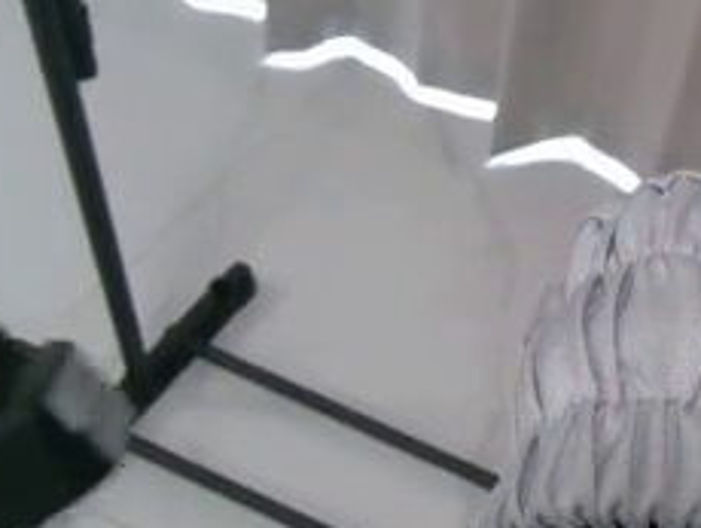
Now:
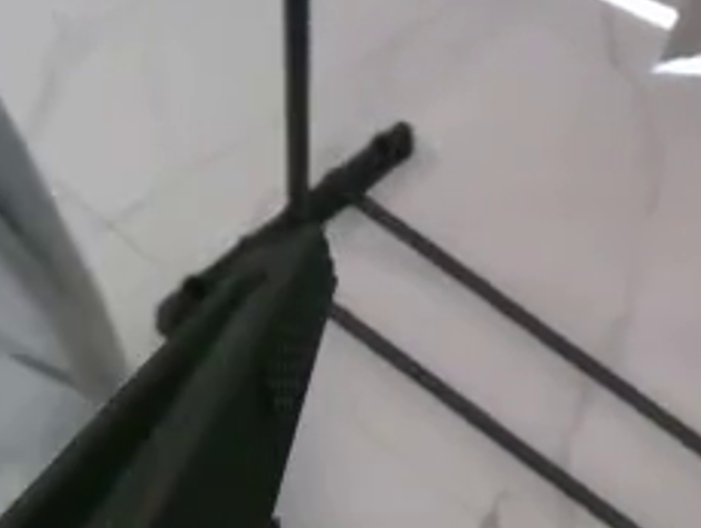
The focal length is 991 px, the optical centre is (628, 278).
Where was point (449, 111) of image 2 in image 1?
[287, 242]
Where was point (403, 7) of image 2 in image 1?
[223, 148]
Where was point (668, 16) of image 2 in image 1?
[490, 110]
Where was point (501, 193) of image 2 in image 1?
[352, 316]
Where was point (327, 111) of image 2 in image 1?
[151, 266]
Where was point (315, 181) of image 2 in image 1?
[152, 340]
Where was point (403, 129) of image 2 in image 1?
[242, 270]
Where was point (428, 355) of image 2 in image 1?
[299, 498]
